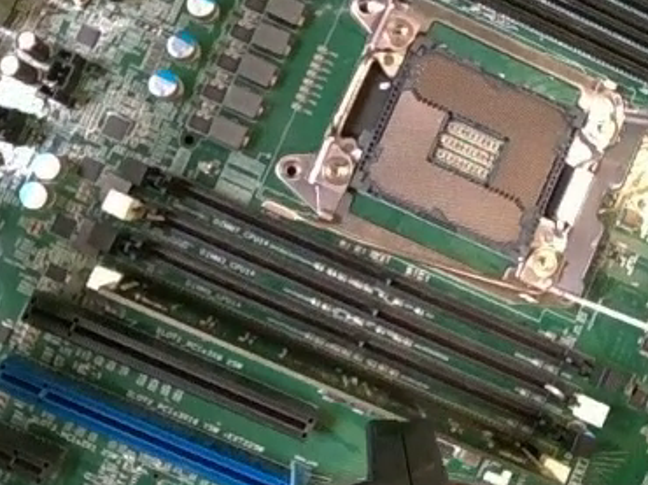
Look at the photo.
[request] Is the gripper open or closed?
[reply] Can't tell; only a dark part at the bottom edge is visible.
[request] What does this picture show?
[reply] It shows a close-up of a green computer motherboard with an empty processor socket, long memory slots, and black and blue expansion slots, with a dark object poking in at the bottom edge.
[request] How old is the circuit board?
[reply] Can't tell from the photo.
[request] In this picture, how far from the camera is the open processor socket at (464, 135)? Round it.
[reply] 21 cm
